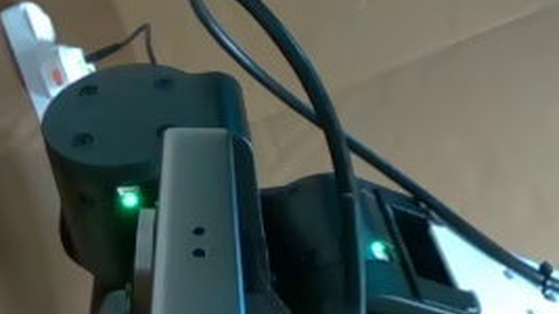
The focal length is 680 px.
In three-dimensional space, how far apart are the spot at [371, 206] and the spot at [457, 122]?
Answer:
0.776 metres
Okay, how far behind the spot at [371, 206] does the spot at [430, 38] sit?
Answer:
0.730 metres
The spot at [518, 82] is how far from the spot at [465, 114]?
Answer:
0.086 metres
